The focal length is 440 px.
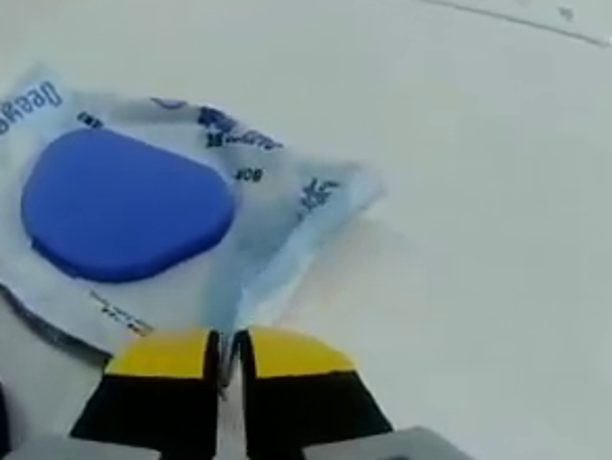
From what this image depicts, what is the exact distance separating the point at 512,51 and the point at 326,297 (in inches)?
8.62

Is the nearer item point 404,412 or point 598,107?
point 404,412

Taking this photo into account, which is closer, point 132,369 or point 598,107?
point 132,369

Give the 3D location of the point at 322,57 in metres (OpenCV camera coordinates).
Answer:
(0.012, -0.106, 0.261)

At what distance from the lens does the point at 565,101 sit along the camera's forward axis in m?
0.226

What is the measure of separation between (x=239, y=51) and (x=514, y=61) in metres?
0.186

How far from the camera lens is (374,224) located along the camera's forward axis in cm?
18.2

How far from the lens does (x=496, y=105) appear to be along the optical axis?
226 millimetres

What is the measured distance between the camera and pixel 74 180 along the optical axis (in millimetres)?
182

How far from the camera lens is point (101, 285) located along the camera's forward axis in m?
0.154

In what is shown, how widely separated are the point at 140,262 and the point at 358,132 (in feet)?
0.400

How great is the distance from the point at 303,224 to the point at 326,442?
97 mm

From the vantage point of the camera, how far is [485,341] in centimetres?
14.7

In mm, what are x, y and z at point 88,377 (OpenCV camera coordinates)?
(-75, 57, 140)

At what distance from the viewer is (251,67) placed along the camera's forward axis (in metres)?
0.257

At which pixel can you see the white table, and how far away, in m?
(556,193), 0.186 m

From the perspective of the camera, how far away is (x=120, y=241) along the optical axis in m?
0.162

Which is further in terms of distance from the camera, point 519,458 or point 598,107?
point 598,107
